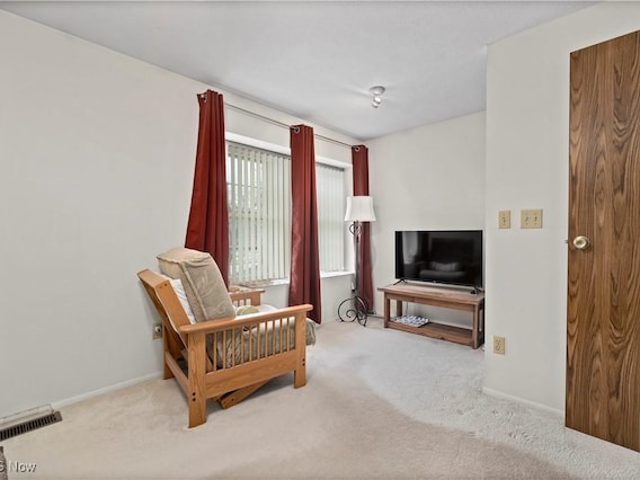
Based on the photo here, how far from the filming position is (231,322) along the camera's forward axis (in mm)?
1899

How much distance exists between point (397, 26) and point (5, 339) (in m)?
2.99

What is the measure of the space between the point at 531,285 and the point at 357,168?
2758 millimetres

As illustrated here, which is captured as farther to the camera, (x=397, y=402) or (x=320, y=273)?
(x=320, y=273)

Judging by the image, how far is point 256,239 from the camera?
3.51 metres

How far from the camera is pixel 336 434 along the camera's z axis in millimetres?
1737

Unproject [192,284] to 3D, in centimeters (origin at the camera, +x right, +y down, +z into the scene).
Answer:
(-72, 25, 187)

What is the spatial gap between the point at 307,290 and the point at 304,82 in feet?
6.68

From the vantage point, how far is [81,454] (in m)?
1.64

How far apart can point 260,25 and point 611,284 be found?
246 centimetres

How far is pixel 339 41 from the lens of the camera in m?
2.15

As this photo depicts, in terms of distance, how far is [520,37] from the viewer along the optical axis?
2021 mm

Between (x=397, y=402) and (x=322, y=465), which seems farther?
(x=397, y=402)

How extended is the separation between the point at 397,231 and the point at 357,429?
2.62 meters

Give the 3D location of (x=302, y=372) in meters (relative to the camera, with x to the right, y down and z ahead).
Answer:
(-0.12, 0.93, 2.29)

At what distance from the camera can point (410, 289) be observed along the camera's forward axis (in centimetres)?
361

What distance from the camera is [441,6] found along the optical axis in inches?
71.2

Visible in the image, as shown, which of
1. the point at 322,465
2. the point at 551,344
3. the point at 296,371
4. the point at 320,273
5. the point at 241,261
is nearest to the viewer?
the point at 322,465

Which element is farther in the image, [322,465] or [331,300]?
[331,300]

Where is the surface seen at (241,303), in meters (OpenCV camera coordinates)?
(-0.71, 0.58, 3.00)

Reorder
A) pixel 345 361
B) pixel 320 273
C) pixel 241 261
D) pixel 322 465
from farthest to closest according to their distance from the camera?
pixel 320 273 → pixel 241 261 → pixel 345 361 → pixel 322 465

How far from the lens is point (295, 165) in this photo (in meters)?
3.55

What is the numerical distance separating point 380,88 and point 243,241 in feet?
6.45
